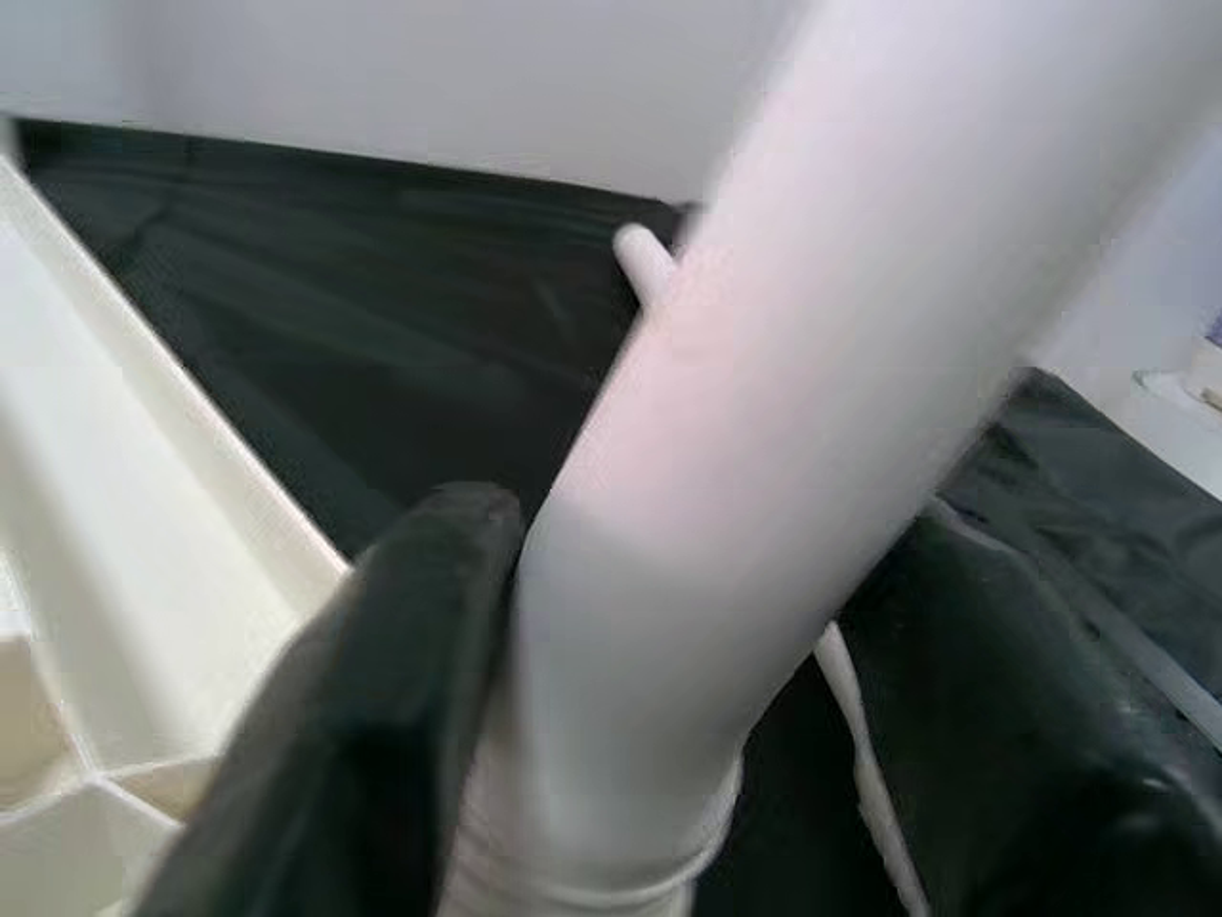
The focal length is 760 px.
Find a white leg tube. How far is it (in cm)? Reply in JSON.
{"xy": [944, 153], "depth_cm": 5.9}
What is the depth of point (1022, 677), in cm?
5.9
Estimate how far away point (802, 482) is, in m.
0.066
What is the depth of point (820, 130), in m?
0.062
